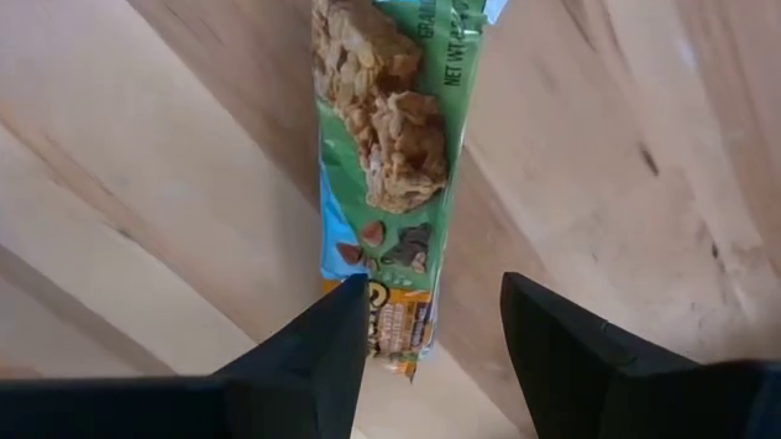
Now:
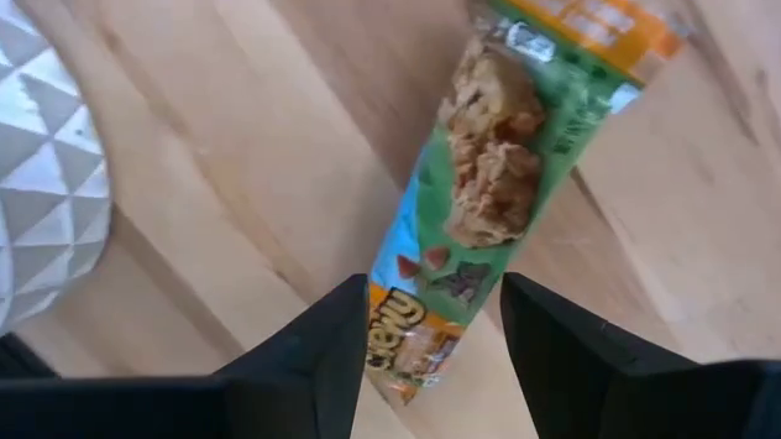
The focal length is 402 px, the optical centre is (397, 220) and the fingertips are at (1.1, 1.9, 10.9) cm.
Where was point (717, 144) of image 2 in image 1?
[553, 41]
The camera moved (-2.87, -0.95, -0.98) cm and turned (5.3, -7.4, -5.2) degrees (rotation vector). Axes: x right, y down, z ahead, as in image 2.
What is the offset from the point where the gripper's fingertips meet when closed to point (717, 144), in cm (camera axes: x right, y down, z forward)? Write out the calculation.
Match in image 1: (553, 41)
Lens distortion: small
Corrected for the turn = (553, 41) rotated by (-5.3, 7.4, 5.2) degrees = (624, 92)
Parallax in x = 624 - 717 = -93 px
Pixels from centre = 624 - 397 = 227 px
Depth = (focal length · move right - pixels from centre · move ahead) / parallax = (402 · (-2.87) - 227 · (-0.98)) / (-93) = (-1153.74 - (-222.46)) / (-93) = -931.28 / (-93) = 10.0 cm
Right of the camera = (x - centre x) · depth / focal length = (717 - 397) · 10.0 / 402 = 8.0 cm
Down from the camera = (y - centre y) · depth / focal length = (144 - 220) · 10.0 / 402 = -1.9 cm
From the fingertips = (right, down, depth) - fingertips = (8.0, -1.9, 10.0) - (1.1, 1.9, 10.9) = (6.9, -3.8, -0.9) cm
Would closing now pinch that exact spot? no
